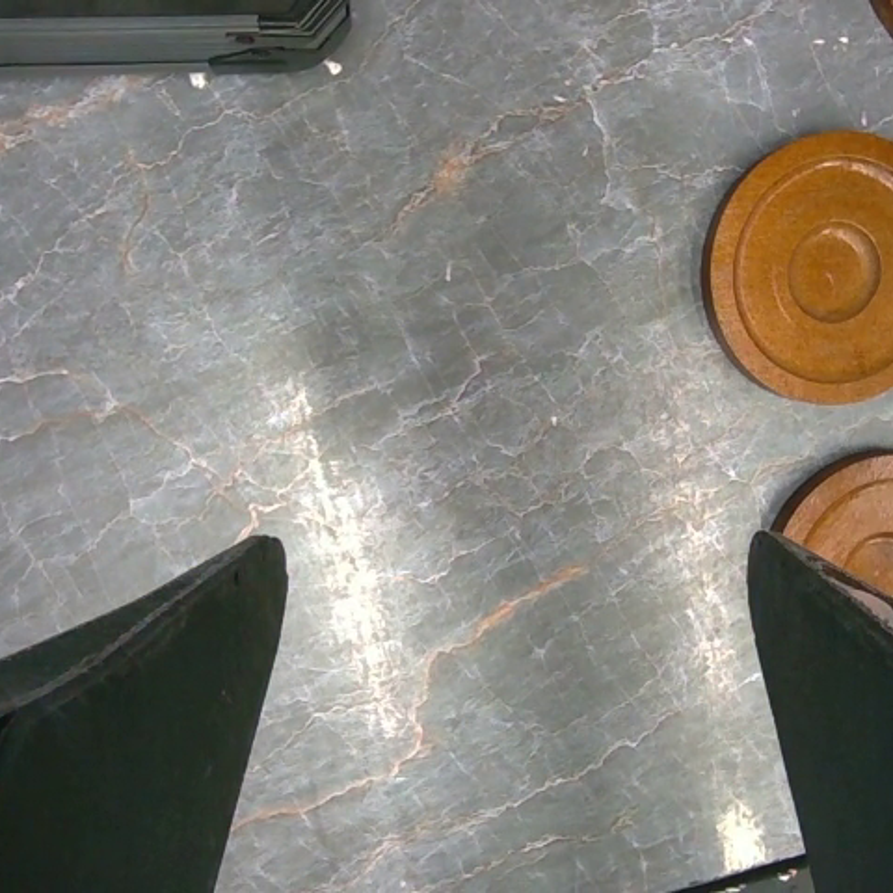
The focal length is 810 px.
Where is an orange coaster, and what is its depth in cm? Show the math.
Location: (836, 252)
Endpoints: (834, 133), (834, 402)
Size in the image = 402 − 133 = 269 px
Physical size ≈ 10.7 cm
Depth = focal length × physical size ÷ size in the image = 810 × 10.7 ÷ 269 = 32.2 cm
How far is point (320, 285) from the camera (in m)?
0.308
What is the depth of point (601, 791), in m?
0.361
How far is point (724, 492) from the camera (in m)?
0.346
